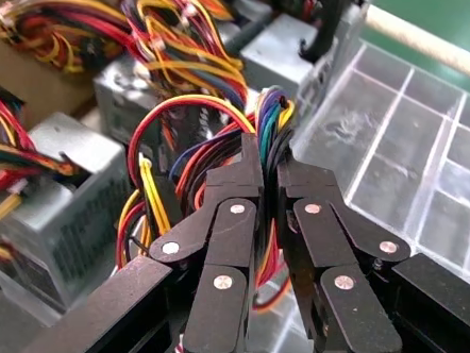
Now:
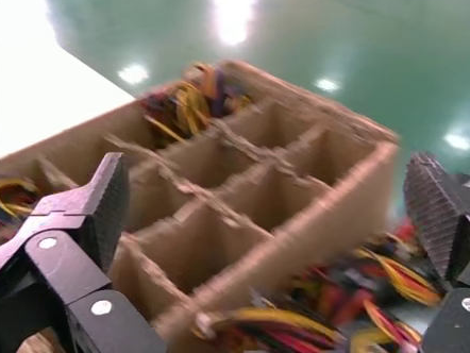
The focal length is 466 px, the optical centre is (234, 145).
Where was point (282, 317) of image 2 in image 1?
[78, 1]
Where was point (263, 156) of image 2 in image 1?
out of view
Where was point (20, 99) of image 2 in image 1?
out of view
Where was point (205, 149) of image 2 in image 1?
out of view
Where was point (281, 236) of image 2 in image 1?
out of view
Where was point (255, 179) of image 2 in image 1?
out of view
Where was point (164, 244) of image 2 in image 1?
out of view
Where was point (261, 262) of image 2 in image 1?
out of view
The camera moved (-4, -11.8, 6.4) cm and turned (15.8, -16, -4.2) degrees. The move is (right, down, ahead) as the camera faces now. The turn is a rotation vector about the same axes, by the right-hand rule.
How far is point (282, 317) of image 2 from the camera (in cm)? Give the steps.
In image 1: (78, 1)
Lens distortion: small
Without the rotation = (78, 1) rotated by (-15.8, 16, 4.2) degrees = (223, 133)
Shift in y = 133 - 317 = -184 px
Pixels from centre = 133 - 145 = -12 px
Depth = (focal length * move down - pixels from centre * move ahead) / shift = (466 * (-11.8) - (-12) * 6.4) / (-184) = (-5498.8 - (-76.8)) / (-184) = -5422 / (-184) = 29.5 cm
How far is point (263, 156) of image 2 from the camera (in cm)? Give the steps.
In image 1: out of view, so can't triangulate
Estimated depth ~ 49.5 cm
